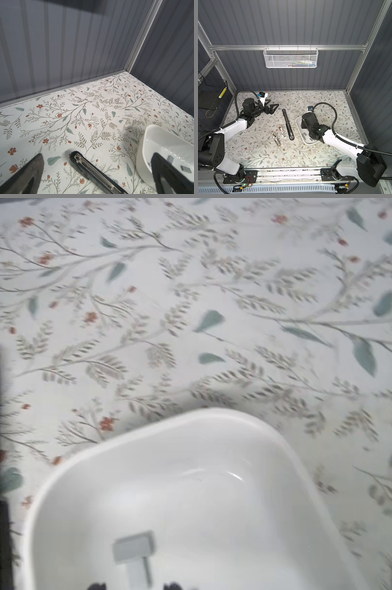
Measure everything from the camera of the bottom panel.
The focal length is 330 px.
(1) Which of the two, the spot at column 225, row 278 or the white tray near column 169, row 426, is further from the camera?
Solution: the spot at column 225, row 278
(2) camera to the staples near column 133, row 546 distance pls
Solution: 22 centimetres
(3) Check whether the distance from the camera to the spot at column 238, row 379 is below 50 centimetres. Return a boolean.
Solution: true
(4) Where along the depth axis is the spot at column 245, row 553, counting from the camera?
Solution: 23 centimetres
